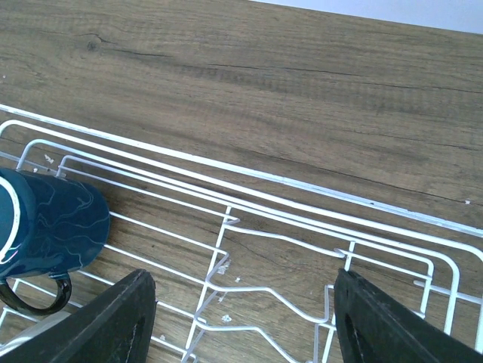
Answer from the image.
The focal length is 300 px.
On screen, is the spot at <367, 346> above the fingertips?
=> No.
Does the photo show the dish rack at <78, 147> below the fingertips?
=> No.
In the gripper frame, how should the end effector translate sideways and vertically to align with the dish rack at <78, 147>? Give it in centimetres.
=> Aligning the claw with the dish rack at <78, 147> in the tool frame takes 18.6cm left and 3.3cm down.
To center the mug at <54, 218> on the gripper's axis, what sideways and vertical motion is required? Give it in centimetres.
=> The in-plane displacement from the gripper axis to the mug at <54, 218> amounts to 14.2cm left and 4.7cm down.
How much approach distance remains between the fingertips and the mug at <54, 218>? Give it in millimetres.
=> Moving straight along its axis, the tool tip reaches the level of the mug at <54, 218> after 113mm.
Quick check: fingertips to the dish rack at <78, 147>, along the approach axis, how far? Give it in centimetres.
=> The gripper's remaining advance to be level with the dish rack at <78, 147> is 23.8cm.
